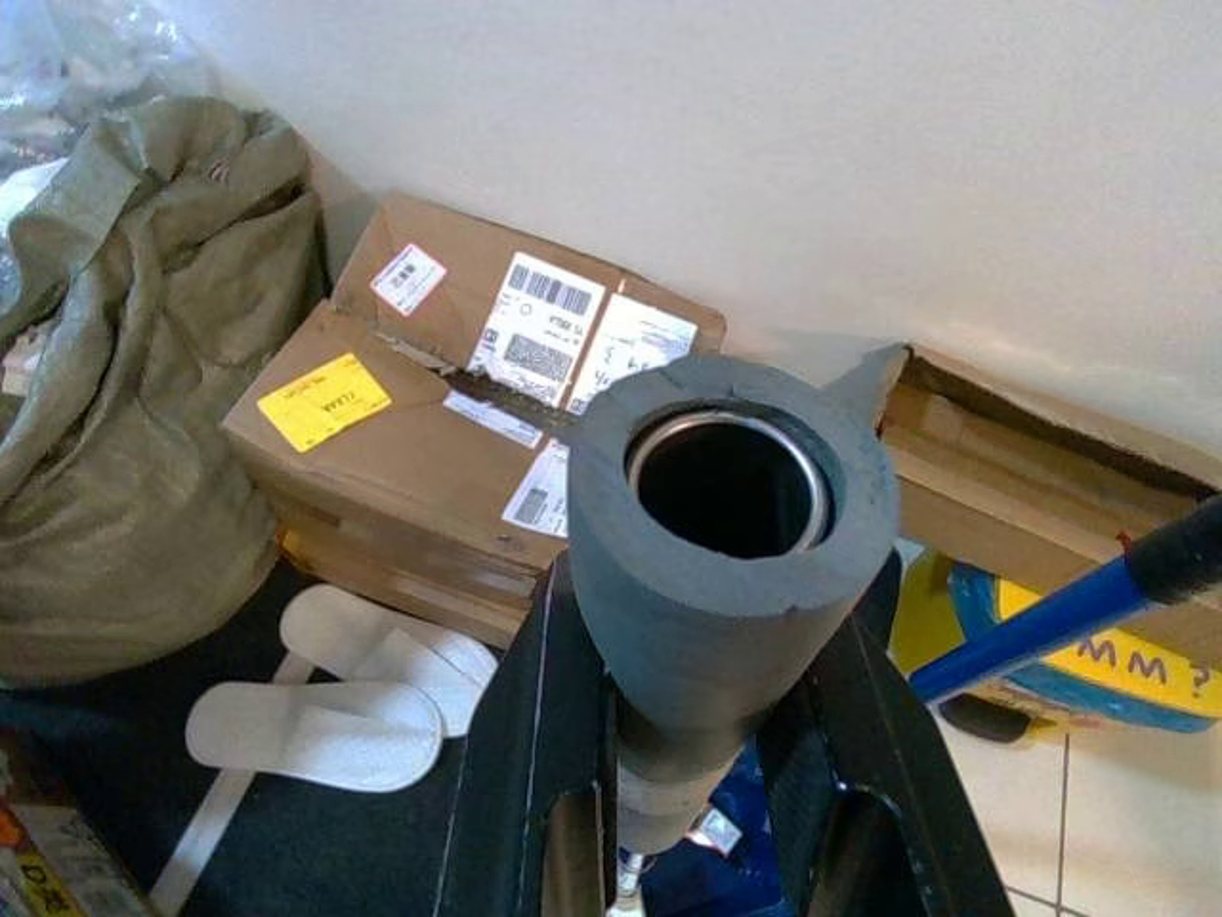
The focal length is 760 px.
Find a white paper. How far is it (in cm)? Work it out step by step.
Pixel: (545, 310)
Endpoints: (513, 386), (561, 269)
Apparent span = √((561 - 513)² + (386 - 269)²) = 126 px
Actual span ≈ 12.5 cm
Distance = focal length · actual span / apparent span = 760 · 12.5 / 126 = 75.4 cm
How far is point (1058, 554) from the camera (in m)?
0.62
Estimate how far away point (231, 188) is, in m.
0.65
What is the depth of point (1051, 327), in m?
0.64
